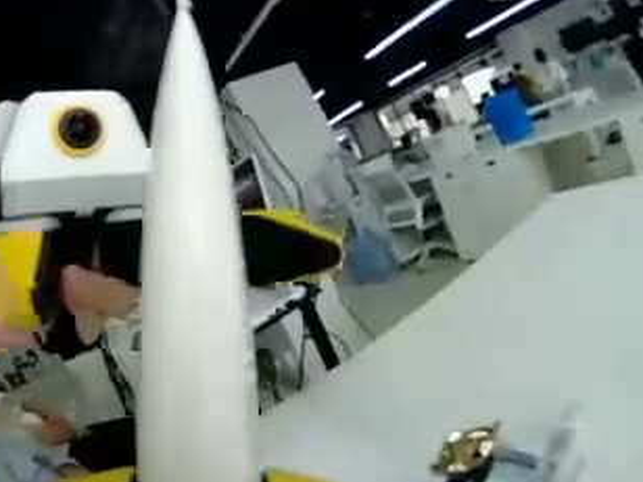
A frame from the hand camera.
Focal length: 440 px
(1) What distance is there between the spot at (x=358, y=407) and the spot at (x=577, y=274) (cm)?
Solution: 40.6 cm
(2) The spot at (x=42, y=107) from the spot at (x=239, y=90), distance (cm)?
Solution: 495.4 cm
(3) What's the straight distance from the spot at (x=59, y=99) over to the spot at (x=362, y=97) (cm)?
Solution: 625.7 cm
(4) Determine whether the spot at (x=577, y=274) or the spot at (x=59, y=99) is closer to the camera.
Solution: the spot at (x=59, y=99)
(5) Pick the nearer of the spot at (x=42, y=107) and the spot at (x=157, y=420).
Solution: the spot at (x=157, y=420)
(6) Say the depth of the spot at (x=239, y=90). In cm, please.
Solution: 477.1 cm
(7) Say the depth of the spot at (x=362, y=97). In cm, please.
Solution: 605.9 cm
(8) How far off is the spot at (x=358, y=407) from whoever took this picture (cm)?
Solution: 54.4 cm
